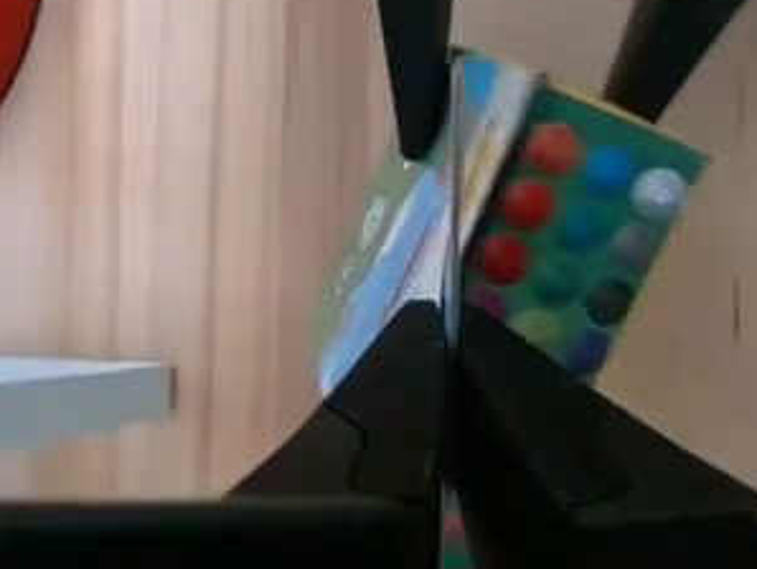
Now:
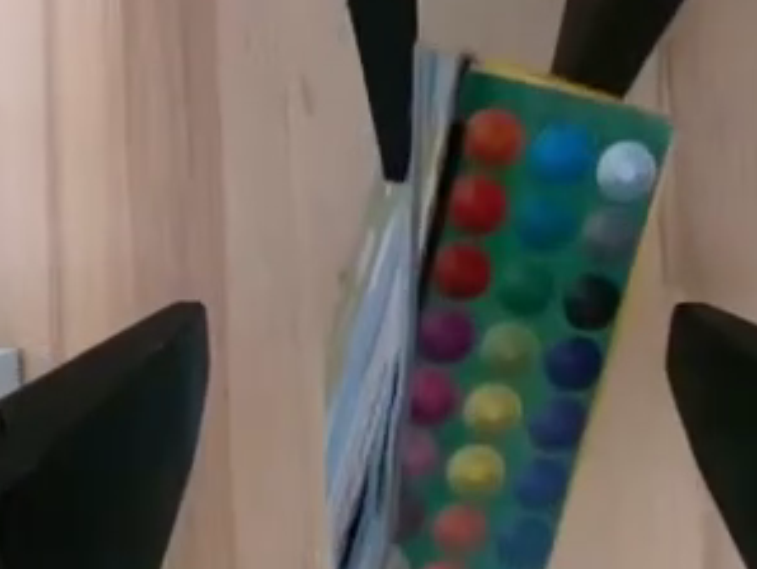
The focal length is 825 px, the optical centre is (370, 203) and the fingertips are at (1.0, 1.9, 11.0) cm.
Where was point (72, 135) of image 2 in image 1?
[233, 172]
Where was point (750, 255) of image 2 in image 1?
out of view
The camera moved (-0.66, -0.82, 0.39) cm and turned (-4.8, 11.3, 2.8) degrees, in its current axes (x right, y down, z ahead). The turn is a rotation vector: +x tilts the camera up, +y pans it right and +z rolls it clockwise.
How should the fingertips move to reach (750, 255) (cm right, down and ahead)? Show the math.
In image 1: out of view, so can't triangulate
Estimated depth ≈ 18.4 cm
Right of the camera = (x − centre x) × depth ÷ focal length = (750 − 370) × 18.4 ÷ 825 = 8.5 cm
Down from the camera = (y − centre y) × depth ÷ focal length = (255 − 203) × 18.4 ÷ 825 = 1.2 cm
Offset = (right, down, depth) − fingertips = (8.5, 1.2, 18.4) − (1.0, 1.9, 11.0) = (7.5, -0.7, 7.4) cm
If I closed now, would that point be between the fingertips? no
